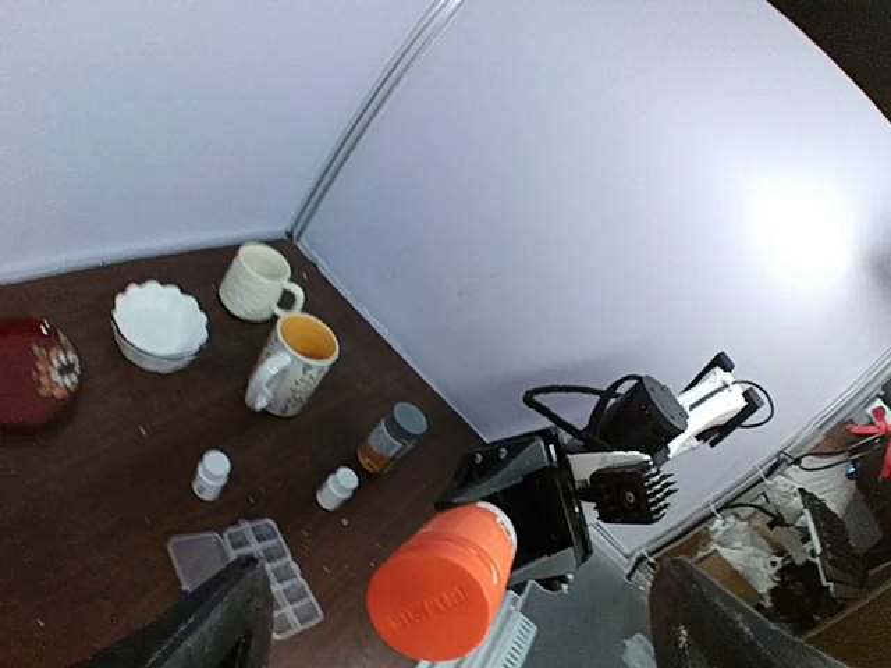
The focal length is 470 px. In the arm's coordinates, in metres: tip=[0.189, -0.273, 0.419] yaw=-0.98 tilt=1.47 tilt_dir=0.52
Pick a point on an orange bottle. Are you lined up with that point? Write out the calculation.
Orange bottle: pixel (437, 592)
Spot straight below the gripper: below the picture
Error right in the picture ≈ 0.035 m
Error up in the picture ≈ 0.041 m
Picture right, in the arm's axes = (cos(yaw), sin(yaw)) = (cos(-0.98), sin(-0.98)) = (0.557, -0.830)
Picture up, in the arm's axes = (-sin(yaw), cos(yaw)) = (0.830, 0.557)
Move = error right * picture right + error up * picture up = 0.035 * (0.557, -0.830) + 0.041 * (0.830, 0.557) = (0.054, -0.006) m
New position = tip + move = (0.189, -0.273) + (0.054, -0.006) = (0.243, -0.279) m
Distance to move = sqrt(0.054^2 + (-0.006)^2) = 0.054 m
Lined up (within 0.02 m)? 0.054 >= 0.02, so no
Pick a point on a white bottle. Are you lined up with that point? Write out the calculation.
White bottle: pixel (212, 476)
Spot straight below the gripper: below the picture
Error right in the picture ≈ -0.077 m
Error up in the picture ≈ 0.242 m
Picture right, in the arm's axes = (cos(yaw), sin(yaw)) = (cos(-0.98), sin(-0.98)) = (0.557, -0.830)
Picture up, in the arm's axes = (-sin(yaw), cos(yaw)) = (0.830, 0.557)
Move = error right * picture right + error up * picture up = -0.077 * (0.557, -0.830) + 0.242 * (0.830, 0.557) = (0.158, 0.199) m
New position = tip + move = (0.189, -0.273) + (0.158, 0.199) = (0.347, -0.074) m
Distance to move = sqrt(0.158^2 + 0.199^2) = 0.254 m
Lined up (within 0.02 m)? 0.254 >= 0.02, so no
